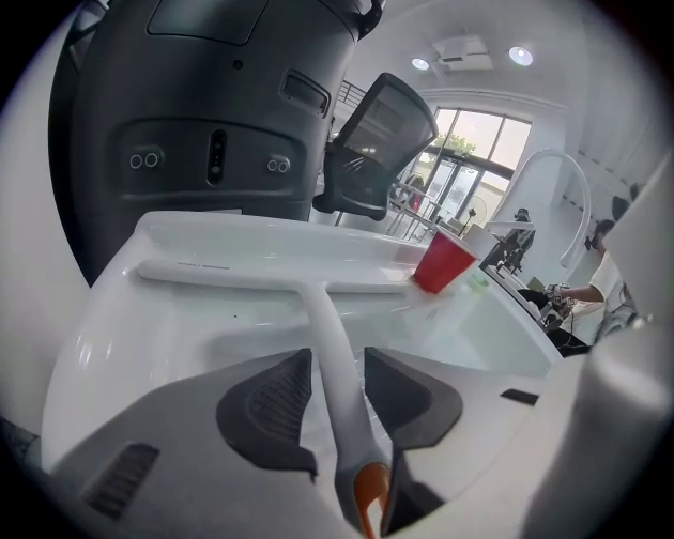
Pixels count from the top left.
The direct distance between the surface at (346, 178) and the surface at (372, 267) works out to 0.60 m.
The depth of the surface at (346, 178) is 0.65 m.
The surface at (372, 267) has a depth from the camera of 0.20 m.
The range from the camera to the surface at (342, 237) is 0.18 m.
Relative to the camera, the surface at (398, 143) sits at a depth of 0.60 m.
